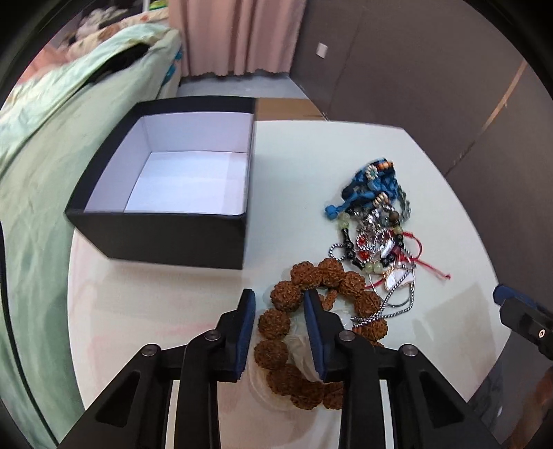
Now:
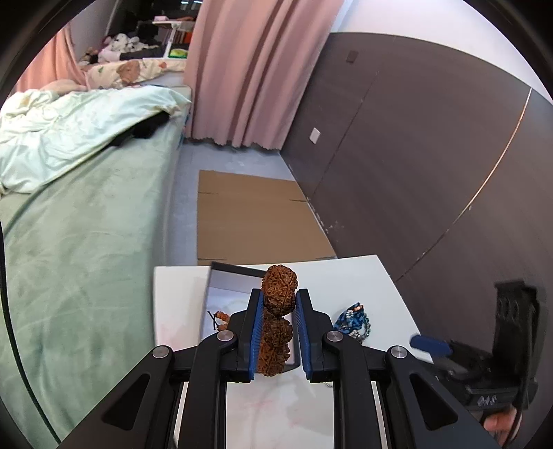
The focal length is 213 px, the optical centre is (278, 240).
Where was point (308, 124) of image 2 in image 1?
[313, 41]
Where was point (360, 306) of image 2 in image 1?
[388, 164]
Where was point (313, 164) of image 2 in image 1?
[324, 78]
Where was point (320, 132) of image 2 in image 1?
[326, 46]
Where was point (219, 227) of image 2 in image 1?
hidden
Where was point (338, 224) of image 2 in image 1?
hidden
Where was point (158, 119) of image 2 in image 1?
[136, 51]
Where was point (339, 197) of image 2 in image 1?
[356, 105]
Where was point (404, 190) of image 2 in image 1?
[427, 87]
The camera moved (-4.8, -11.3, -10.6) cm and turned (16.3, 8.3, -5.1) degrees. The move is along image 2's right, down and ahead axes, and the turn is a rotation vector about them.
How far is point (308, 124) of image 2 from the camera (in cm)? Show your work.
Same point in image 1: (313, 41)
Lens distortion: too large to triangulate
Depth by eye ≈ 133.6 cm
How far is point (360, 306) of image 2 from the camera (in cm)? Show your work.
Same point in image 1: (388, 164)
Lens distortion: too large to triangulate
Depth by eye ≈ 29.8 cm
